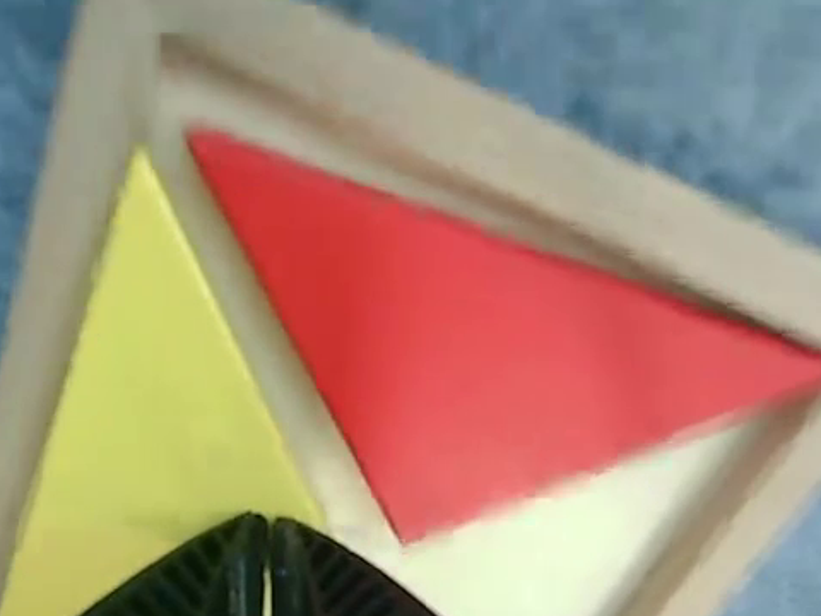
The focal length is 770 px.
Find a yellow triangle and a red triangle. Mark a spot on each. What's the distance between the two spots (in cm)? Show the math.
Yellow triangle: pixel (144, 440), depth ≈ 11.4 cm
Red triangle: pixel (479, 367), depth ≈ 10.7 cm
Difference in the image plane ≈ 4.9 cm
Depth difference = 11.4 - 10.7 = 0.7 cm
Total distance = sqrt(difference in the image plane^2 + depth difference^2) = sqrt(4.9^2 + 0.7^2) = 4.9 cm
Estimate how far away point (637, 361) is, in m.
0.11
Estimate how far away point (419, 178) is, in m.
0.10
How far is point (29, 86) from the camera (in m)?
0.10
